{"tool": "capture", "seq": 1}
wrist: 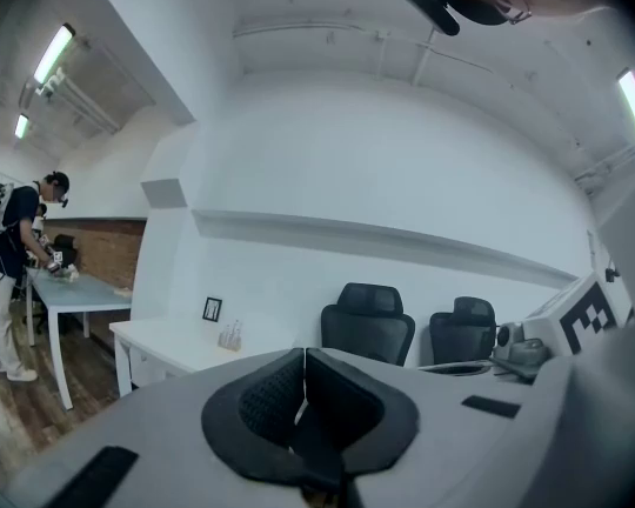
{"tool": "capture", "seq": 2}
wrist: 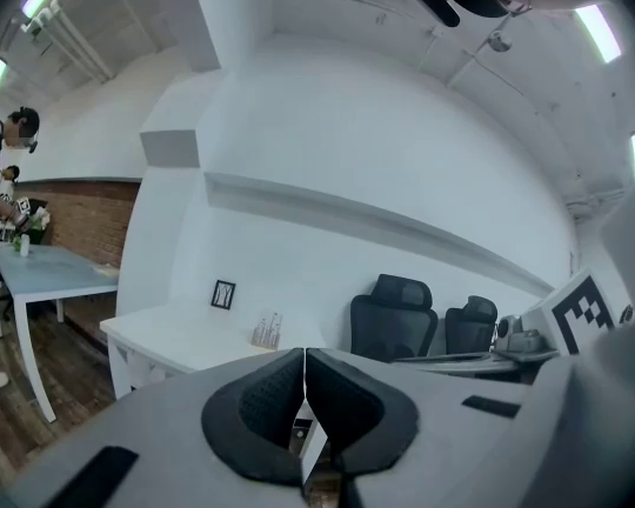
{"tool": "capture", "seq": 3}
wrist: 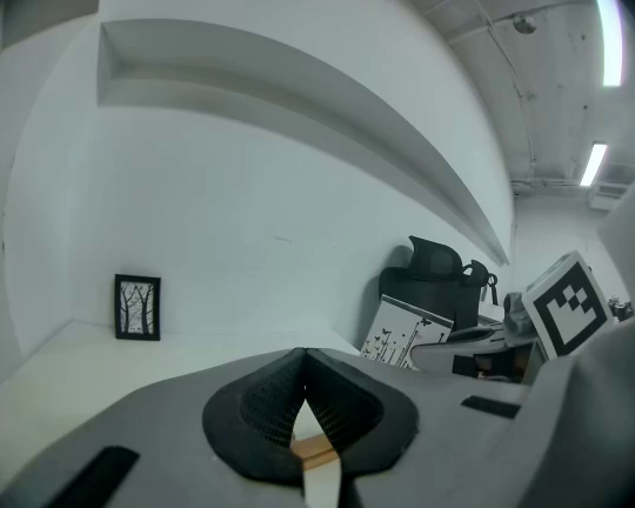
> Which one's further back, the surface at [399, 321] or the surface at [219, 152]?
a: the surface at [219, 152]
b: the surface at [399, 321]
a
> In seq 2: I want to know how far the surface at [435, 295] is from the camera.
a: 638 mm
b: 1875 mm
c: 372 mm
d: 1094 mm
d
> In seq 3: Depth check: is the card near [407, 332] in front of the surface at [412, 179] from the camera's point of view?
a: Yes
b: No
a
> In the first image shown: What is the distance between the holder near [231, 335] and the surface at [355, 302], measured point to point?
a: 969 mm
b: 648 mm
b
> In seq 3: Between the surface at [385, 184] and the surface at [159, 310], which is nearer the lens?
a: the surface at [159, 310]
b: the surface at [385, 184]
a
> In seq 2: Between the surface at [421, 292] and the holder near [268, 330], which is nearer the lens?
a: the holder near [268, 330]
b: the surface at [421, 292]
a
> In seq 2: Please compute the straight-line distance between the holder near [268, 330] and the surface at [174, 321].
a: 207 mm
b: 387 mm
b
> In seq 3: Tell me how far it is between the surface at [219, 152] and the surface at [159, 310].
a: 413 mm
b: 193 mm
a
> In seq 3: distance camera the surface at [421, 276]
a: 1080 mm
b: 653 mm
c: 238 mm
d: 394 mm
b
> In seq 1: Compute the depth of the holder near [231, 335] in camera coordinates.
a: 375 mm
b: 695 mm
b
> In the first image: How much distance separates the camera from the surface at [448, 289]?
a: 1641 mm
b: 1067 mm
b
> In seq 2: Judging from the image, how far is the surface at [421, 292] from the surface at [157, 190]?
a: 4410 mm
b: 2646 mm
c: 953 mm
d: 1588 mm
d
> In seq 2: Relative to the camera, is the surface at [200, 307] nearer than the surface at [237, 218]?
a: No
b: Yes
b
